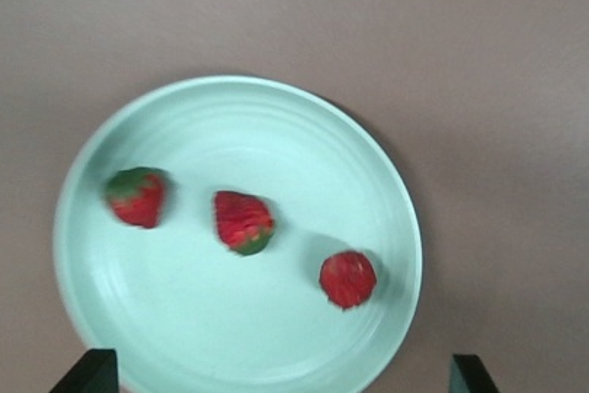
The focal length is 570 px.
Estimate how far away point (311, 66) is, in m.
0.306
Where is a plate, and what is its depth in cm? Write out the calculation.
Position in the image: (185, 355)
Edges: (115, 115), (363, 389)
Apparent size = √((363 − 115)² + (389 − 115)²) = 370 px
Physical size ≈ 19.9 cm
Depth = focal length × physical size ÷ apparent size = 570 × 19.9 ÷ 370 = 30.7 cm
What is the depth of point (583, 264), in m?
0.317
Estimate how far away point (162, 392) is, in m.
0.326
